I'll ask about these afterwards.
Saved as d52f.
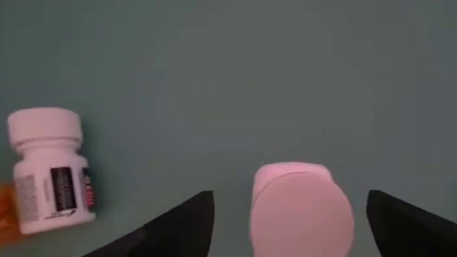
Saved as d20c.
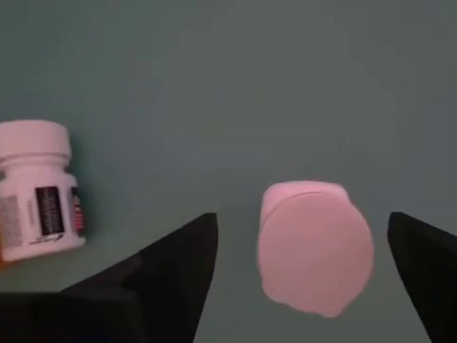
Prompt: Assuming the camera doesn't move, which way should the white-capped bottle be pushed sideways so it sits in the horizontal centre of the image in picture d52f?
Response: right

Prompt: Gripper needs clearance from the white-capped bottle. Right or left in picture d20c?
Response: right

